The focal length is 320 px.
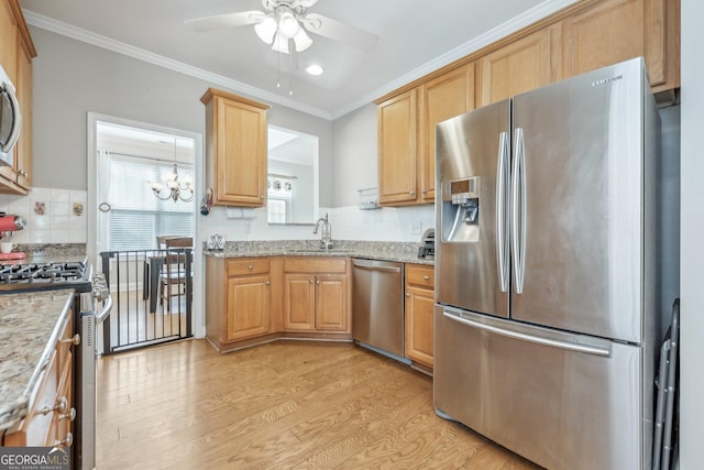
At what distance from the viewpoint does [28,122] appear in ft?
7.63

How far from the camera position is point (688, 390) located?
1285mm

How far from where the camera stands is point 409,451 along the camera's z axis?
64.4 inches

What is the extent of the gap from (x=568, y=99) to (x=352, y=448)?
6.35 ft

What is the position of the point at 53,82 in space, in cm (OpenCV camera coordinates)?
(-233, -119, 252)

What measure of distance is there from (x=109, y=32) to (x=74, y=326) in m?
2.58

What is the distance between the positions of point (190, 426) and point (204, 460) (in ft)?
1.07

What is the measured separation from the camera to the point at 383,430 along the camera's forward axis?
1.80 metres

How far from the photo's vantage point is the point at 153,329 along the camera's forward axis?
366 cm

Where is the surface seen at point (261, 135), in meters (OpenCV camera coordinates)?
(-0.94, -1.03, 3.37)

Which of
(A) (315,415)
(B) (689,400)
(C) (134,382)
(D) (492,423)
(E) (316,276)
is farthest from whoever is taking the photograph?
(E) (316,276)

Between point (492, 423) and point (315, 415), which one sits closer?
point (492, 423)

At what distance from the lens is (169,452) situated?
63.2 inches

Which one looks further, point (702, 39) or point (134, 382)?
point (134, 382)

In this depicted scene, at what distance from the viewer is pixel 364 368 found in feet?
8.59

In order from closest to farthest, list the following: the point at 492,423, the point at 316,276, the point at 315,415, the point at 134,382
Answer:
the point at 492,423, the point at 315,415, the point at 134,382, the point at 316,276

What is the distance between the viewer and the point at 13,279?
1.28 m

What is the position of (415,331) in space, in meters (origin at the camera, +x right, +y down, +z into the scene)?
(0.48, 0.74, 2.48)

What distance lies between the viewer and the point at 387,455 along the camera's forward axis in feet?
5.28

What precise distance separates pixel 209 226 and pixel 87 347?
211 centimetres

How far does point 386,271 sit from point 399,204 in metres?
0.69

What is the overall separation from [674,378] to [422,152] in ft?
6.75
